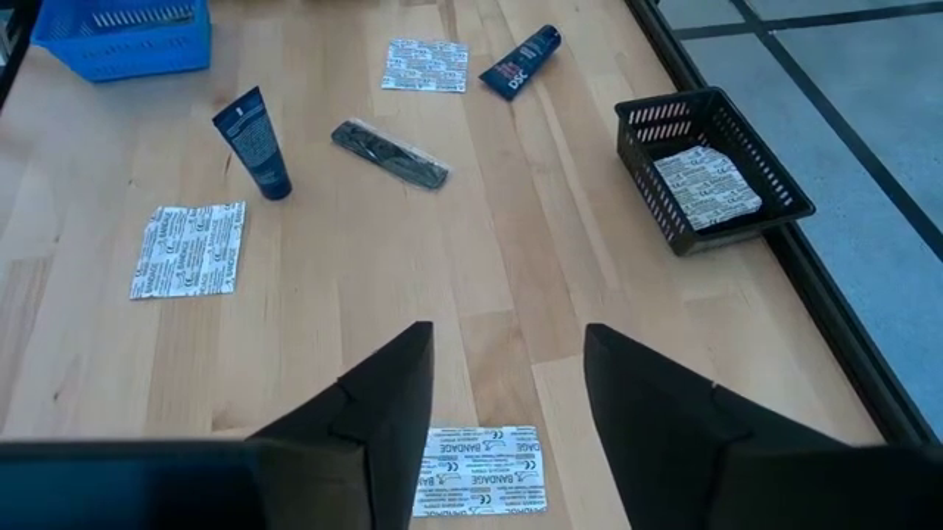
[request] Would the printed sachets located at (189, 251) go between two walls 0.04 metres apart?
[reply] no
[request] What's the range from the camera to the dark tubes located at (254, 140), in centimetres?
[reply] approx. 38.2 centimetres
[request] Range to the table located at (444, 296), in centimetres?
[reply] approx. 39.6 centimetres
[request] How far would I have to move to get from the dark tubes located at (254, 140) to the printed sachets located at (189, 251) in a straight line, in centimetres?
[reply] approx. 11.4 centimetres
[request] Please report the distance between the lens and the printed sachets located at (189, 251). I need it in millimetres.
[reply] approx. 409 millimetres
